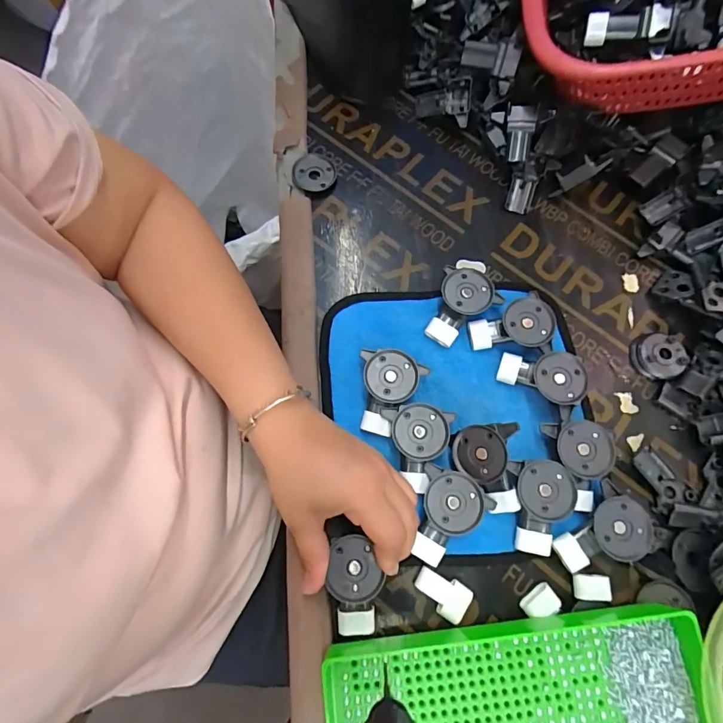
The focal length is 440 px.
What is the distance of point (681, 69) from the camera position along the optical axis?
0.348m

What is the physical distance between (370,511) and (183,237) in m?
0.233

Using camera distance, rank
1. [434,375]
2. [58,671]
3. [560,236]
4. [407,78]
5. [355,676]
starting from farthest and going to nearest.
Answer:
[407,78]
[560,236]
[434,375]
[355,676]
[58,671]

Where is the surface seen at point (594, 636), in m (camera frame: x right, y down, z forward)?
(0.162, 0.190, 0.302)

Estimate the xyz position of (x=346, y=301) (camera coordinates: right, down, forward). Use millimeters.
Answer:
(-13, -52, 378)

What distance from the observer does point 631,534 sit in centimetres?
31.3

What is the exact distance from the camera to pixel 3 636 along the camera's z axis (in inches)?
7.26

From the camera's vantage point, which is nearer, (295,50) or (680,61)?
(680,61)

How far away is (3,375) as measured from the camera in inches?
7.64

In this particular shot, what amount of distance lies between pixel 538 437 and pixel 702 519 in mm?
131

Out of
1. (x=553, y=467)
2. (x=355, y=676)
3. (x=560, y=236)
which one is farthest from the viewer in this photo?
(x=560, y=236)

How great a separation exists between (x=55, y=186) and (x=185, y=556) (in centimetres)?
24.1

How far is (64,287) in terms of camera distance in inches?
9.27

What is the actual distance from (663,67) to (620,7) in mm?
84

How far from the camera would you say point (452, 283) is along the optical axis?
1.222ft

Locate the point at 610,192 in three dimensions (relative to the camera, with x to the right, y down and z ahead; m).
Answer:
(0.248, -0.168, 0.433)

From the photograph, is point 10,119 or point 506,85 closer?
point 10,119

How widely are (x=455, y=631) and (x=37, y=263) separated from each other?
34.1 centimetres

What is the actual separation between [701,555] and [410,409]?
24.3cm

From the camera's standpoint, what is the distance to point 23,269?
21.1 centimetres

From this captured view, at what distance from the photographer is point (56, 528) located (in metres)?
0.207

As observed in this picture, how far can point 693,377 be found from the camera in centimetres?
36.4

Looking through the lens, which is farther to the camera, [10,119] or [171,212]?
[171,212]
